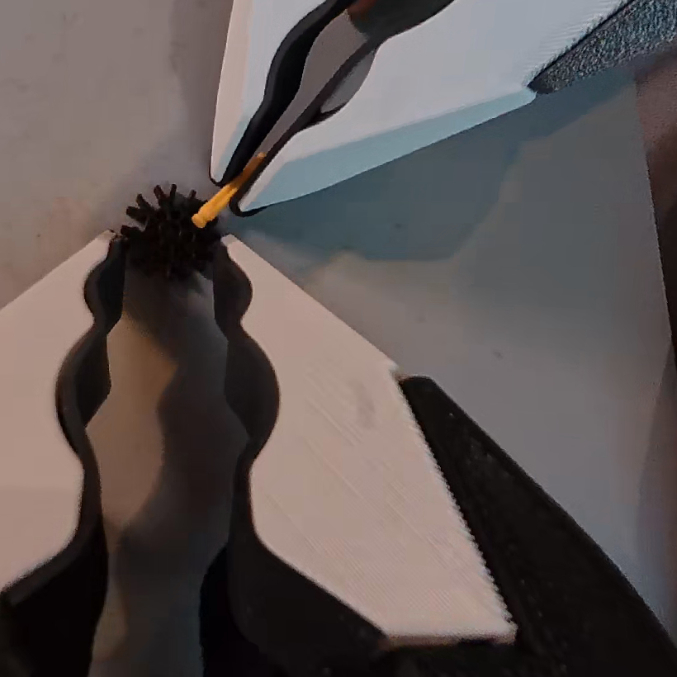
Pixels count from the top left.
Q1. which is nearer, point x=78, y=392 or point x=106, y=106
A1. Point x=78, y=392.

Q2. Check whether the distance from the camera to point x=419, y=87 is below 4in. (yes/no)
A2. No.

Q3. Compute the depth of point x=446, y=272 in camera coordinates. Report lengths in inches.
A3. 6.9in.

Q4. Can you tell me which is farther away, point x=528, y=159 or point x=438, y=400?
A4. Point x=528, y=159.

Q5. please estimate depth for point x=137, y=101
Report lengths in inches.
A5. 6.0in.

Q6. Roughly how far is point x=137, y=101 from point x=438, y=400 in the actual scene in inches?
A6. 4.1in.

Q7. how far point x=106, y=106 from point x=528, y=159
Report lengths in inches.
A7. 4.3in.

